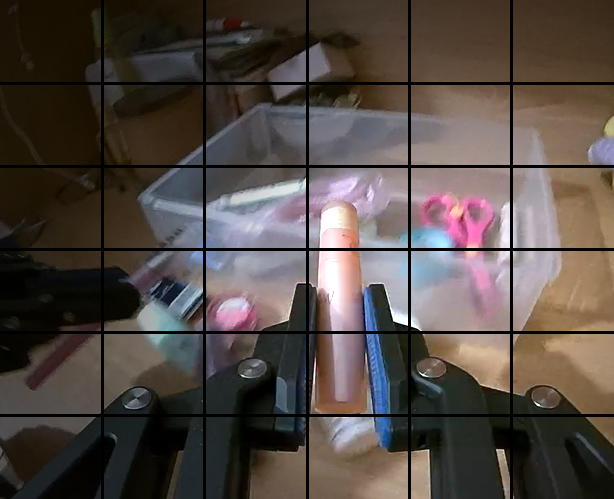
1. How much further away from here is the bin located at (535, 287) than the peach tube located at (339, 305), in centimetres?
3.6 cm
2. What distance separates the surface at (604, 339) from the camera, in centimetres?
18.0 cm
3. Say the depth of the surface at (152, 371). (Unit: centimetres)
22.6 cm
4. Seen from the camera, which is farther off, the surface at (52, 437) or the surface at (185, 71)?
The surface at (185, 71)
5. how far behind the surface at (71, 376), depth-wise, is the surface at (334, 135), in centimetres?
9.9 cm
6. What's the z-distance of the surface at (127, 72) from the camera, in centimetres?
35.3 cm
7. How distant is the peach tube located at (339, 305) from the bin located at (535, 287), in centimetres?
10.4 cm
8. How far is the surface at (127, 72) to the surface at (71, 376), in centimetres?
31.8 cm
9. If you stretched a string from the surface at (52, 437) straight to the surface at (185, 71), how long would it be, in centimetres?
34.7 cm
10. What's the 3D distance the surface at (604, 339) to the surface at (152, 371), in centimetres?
29.5 cm
